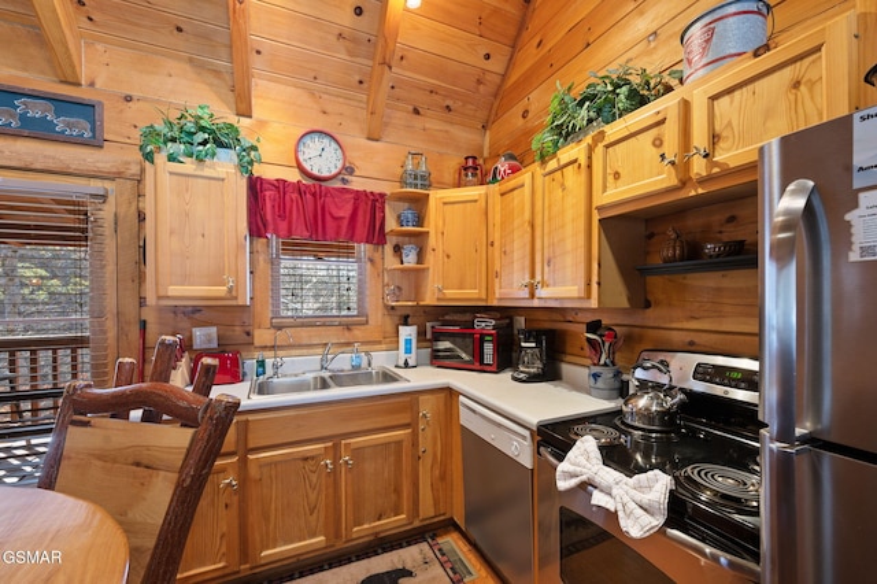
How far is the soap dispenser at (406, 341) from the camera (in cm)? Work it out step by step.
Edges: (407, 314), (406, 368)
Real size: about 36.2 cm
Size in the image = sqrt((407 - 406)^2 + (368 - 314)^2) = 54 px
Focal length: about 380 px
Distance = focal length * real size / size in the image = 380 * 36.2 / 54 = 254.7 cm
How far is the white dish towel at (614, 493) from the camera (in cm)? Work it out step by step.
Edges: (558, 464), (666, 518)
Real size: about 32.4 cm
Size in the image = sqrt((666 - 558)^2 + (518 - 464)^2) = 121 px
Distance = focal length * real size / size in the image = 380 * 32.4 / 121 = 101.8 cm
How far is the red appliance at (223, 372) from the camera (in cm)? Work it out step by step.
Edges: (191, 368), (242, 367)
Real size: about 28.3 cm
Size in the image = sqrt((242 - 191)^2 + (368 - 367)^2) = 51 px
Distance = focal length * real size / size in the image = 380 * 28.3 / 51 = 210.9 cm
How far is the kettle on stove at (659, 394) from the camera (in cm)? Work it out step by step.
Edges: (659, 360), (659, 433)
Real size: about 26.3 cm
Size in the image = 433 - 360 = 73 px
Distance = focal length * real size / size in the image = 380 * 26.3 / 73 = 136.9 cm
